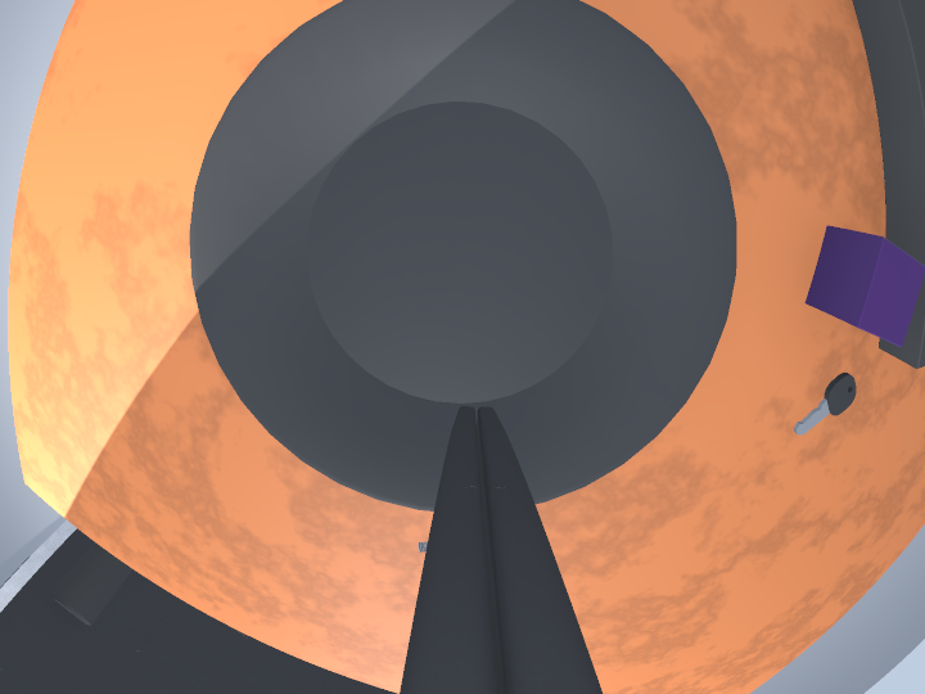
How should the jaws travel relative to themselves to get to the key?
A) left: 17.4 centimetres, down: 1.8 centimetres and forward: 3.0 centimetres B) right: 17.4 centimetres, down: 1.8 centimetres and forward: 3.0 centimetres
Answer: B
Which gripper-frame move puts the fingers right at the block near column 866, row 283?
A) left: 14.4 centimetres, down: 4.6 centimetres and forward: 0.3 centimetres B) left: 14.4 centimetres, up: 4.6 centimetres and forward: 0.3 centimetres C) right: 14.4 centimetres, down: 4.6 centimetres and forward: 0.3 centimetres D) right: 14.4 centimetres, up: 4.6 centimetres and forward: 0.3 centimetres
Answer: D
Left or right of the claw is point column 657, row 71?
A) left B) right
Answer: B
